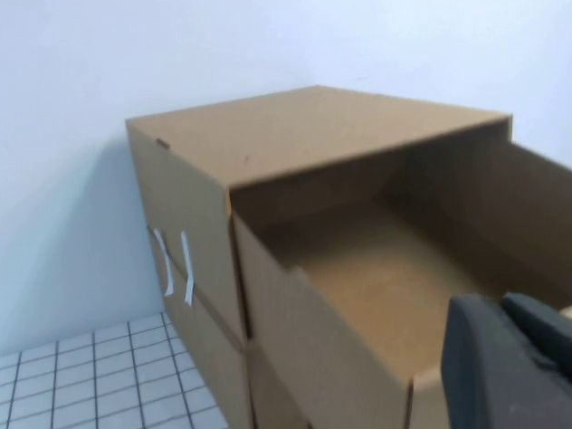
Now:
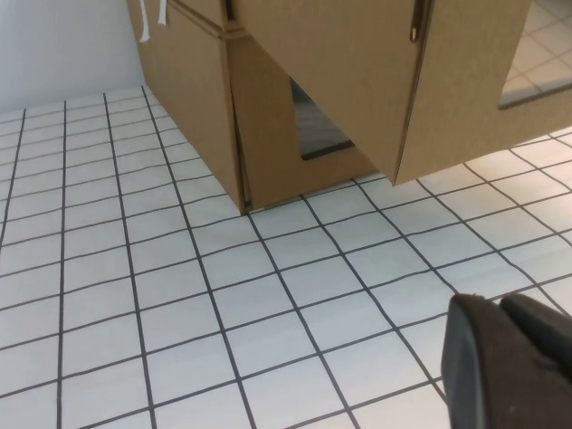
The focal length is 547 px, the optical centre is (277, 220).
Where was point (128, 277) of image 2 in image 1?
out of view
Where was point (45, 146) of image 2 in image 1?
[79, 389]
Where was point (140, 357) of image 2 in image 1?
out of view
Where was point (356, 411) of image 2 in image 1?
out of view
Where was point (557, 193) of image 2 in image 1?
out of view
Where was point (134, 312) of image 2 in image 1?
out of view
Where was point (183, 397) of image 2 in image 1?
out of view
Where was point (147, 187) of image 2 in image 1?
out of view
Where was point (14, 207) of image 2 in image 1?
out of view
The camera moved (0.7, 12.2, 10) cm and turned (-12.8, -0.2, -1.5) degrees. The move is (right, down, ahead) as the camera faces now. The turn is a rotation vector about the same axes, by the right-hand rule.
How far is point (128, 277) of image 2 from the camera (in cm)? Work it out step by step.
In image 1: out of view, so can't triangulate
Depth by eye ≈ 38.5 cm
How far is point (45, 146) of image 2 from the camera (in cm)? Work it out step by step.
In image 1: (79, 389)
Lens distortion: small
Corrected for the turn = (79, 389) rotated by (12.8, 0.2, 1.5) degrees = (87, 257)
Disparity in y = 257 − 146 = 111 px
Pixels from centre = 257 − 220 = 37 px
Depth = (focal length × move down − pixels from centre × move ahead) ÷ disparity = (547 × 12.2 − 37 × 10) ÷ 111 = (6673.4 − 370) ÷ 111 = 6303.4 ÷ 111 = 56.8 cm
